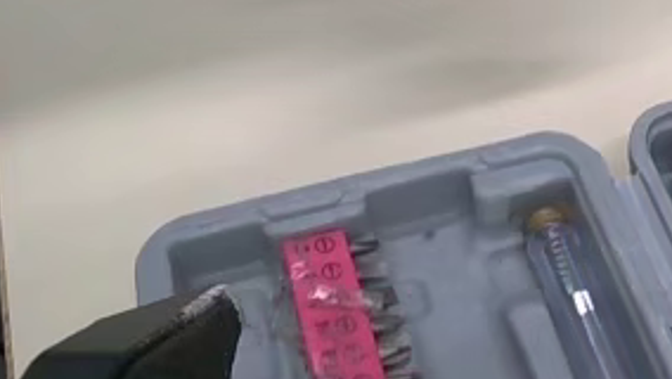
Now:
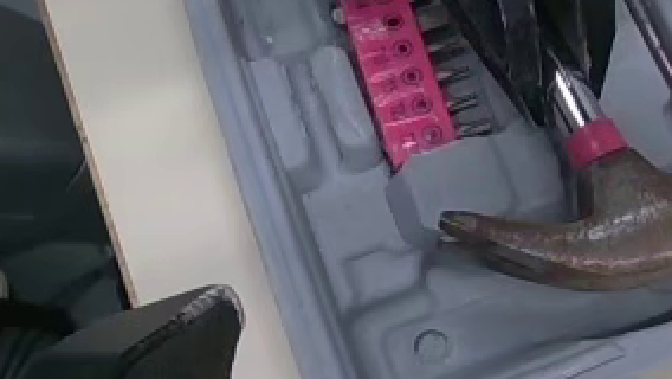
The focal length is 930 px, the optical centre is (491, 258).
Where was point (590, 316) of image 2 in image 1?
out of view
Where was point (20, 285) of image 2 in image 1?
out of view
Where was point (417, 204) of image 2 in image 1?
out of view
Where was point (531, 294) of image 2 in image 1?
out of view
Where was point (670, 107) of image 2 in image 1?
out of view
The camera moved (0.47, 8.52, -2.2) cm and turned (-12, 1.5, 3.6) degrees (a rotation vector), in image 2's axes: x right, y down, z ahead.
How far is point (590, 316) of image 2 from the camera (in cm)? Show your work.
Match in image 1: out of view, so can't triangulate
Depth by eye ≈ 20.6 cm
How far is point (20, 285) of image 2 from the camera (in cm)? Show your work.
Match in image 1: out of view, so can't triangulate
Depth by eye ≈ 96.2 cm
